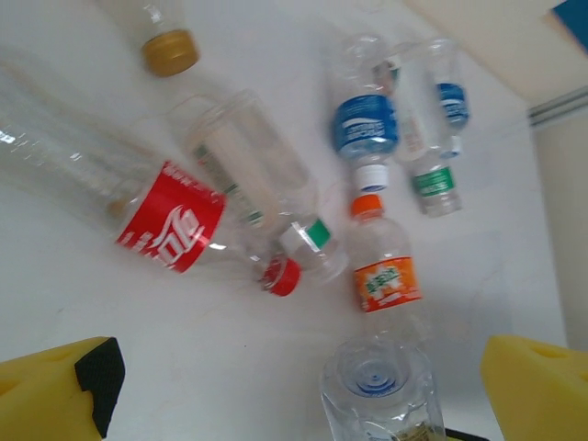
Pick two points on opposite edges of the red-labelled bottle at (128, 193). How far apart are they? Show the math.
Real size: about 6.7 cm
Edges: (103, 230), (156, 156)
Size in the image = sqrt((156 - 103)^2 + (230 - 156)^2) = 91 px
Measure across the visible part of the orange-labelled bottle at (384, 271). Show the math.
Real size: about 5.8 cm
Edges: (355, 279), (414, 264)
Size in the image = sqrt((414 - 355)^2 + (279 - 264)^2) = 61 px
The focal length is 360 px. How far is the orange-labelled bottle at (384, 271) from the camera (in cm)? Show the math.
Distance from the camera = focal length * real size / size in the image = 360 * 5.8 / 61 = 34.2 cm
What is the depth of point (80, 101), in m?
0.251
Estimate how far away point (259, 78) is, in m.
0.351
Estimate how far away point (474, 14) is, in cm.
56.8
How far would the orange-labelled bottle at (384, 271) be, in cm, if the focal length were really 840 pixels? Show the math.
Distance from the camera = focal length * real size / size in the image = 840 * 5.8 / 61 = 79.9 cm
